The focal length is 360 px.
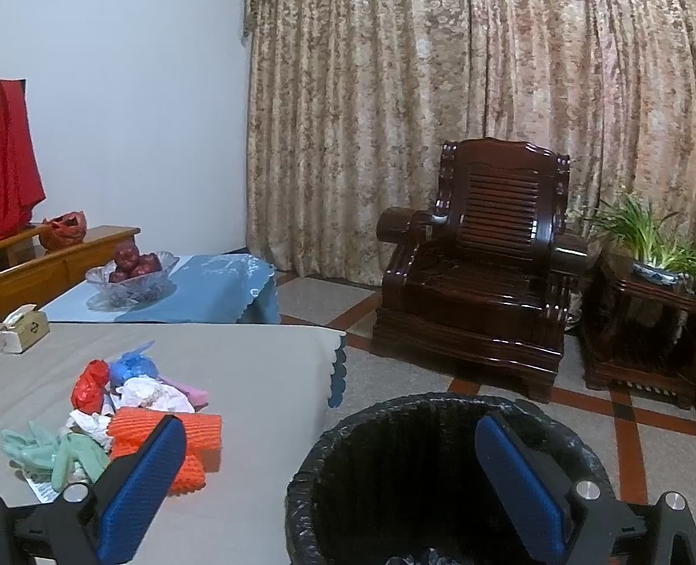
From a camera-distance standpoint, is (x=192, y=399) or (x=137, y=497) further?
(x=192, y=399)

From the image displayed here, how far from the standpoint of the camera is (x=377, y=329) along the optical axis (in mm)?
1549

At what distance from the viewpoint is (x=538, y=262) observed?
1.63 metres

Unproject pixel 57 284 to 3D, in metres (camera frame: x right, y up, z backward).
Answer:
(-1.246, 0.023, -1.190)

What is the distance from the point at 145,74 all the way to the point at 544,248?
2479mm

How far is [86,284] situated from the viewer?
97.6cm

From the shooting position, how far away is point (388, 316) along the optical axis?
150.7 cm

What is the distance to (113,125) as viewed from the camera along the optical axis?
1613mm

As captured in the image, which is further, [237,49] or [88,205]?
[237,49]

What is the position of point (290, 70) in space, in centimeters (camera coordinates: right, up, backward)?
(-39.9, 157.8, -232.2)

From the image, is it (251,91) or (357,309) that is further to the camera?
(251,91)

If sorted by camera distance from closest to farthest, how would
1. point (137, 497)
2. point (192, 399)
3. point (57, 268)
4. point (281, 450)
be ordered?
point (137, 497) < point (281, 450) < point (192, 399) < point (57, 268)

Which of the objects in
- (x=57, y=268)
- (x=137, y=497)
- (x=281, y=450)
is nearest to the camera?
(x=137, y=497)

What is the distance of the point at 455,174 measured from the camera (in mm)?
1819

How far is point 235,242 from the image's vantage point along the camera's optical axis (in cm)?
275.1

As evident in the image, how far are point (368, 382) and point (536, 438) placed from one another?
1043 mm

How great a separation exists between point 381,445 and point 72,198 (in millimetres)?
1951

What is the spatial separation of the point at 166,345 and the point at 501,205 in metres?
1.68

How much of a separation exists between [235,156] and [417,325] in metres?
2.00

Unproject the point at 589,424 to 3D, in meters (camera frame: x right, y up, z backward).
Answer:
(0.911, -0.502, -1.048)

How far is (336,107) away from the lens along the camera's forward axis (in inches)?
88.71

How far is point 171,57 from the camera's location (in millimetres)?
1836

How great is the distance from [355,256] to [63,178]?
191.2cm
